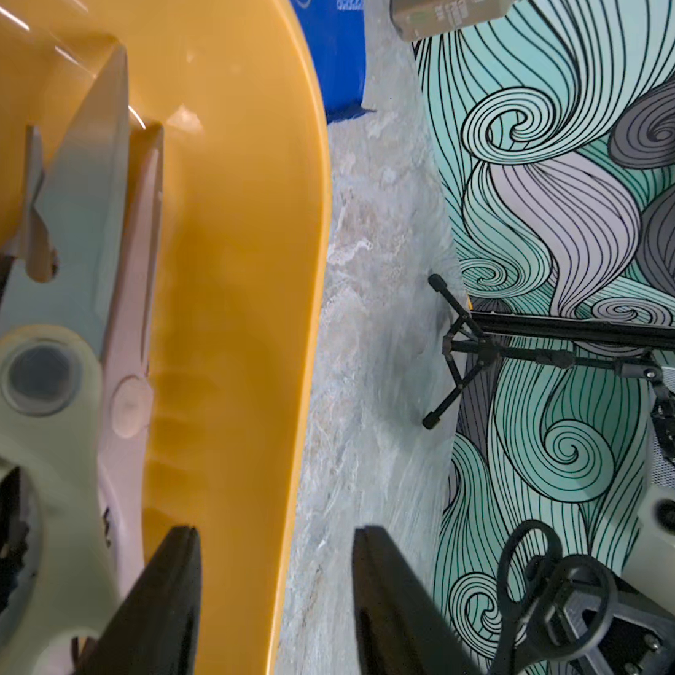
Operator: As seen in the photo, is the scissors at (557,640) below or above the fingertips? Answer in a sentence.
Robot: The scissors at (557,640) appears below the fingertips in the photo.
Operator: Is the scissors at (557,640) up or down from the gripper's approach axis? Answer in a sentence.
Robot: In gripper coordinates, pointing straight at the scissors at (557,640) requires the gripper to move down.
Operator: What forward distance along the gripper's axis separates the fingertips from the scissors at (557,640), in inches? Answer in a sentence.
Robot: The approach depth from the fingertips to the scissors at (557,640) is about 3.3in.
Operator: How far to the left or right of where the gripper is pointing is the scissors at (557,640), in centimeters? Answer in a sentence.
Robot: The side-to-side move that centers the gripper on the scissors at (557,640) is 17.8cm right.
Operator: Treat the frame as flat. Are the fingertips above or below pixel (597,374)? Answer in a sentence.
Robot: In the frame, the fingertips are below pixel (597,374).
